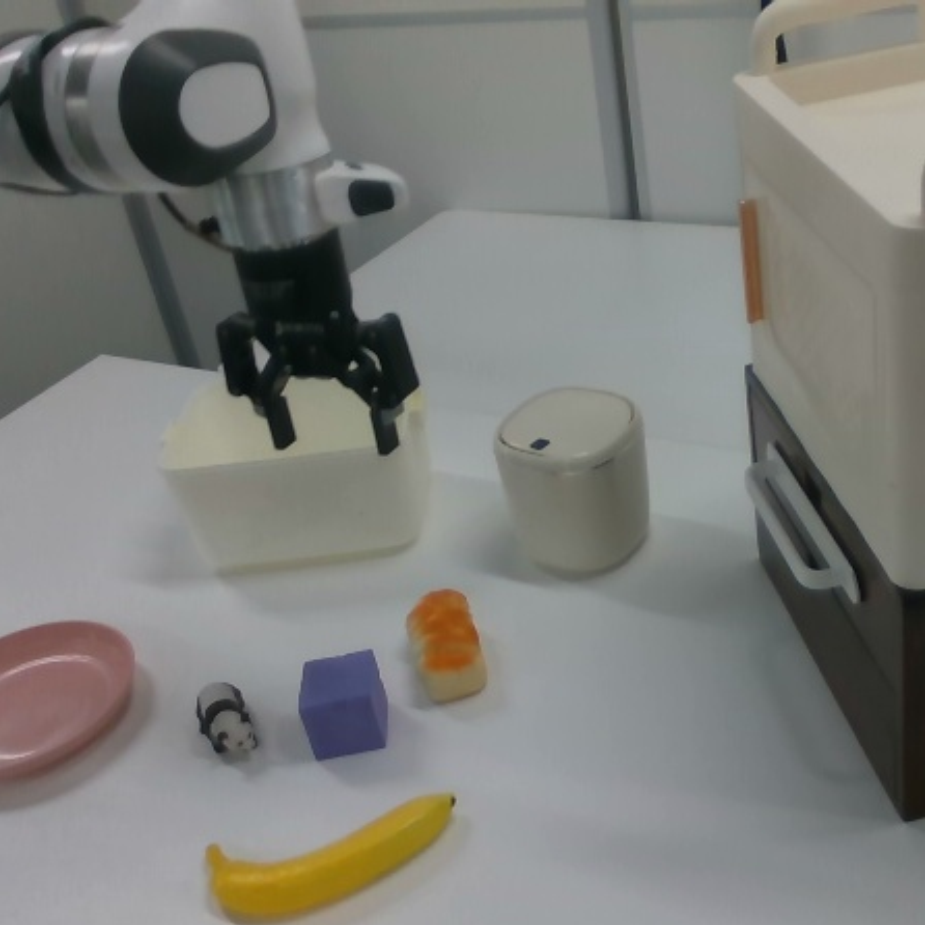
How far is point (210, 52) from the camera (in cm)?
73.9
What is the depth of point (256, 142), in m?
0.785
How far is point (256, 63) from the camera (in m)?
0.769
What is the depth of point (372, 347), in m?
0.886
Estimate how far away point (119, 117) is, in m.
0.717
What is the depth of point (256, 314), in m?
0.879
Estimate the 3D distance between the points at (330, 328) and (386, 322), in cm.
4.1
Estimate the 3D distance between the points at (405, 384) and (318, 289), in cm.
9.1
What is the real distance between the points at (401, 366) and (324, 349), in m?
0.055
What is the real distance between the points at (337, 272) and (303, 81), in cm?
12.8
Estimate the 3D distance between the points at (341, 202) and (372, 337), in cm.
9.3
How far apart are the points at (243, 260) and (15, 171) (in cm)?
15.0
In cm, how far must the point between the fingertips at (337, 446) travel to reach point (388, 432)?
5.6
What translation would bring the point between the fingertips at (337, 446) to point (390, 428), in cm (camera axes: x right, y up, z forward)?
4.7, 1.2, -3.5
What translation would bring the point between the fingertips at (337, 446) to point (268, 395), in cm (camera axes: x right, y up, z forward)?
-4.8, 3.8, -1.7
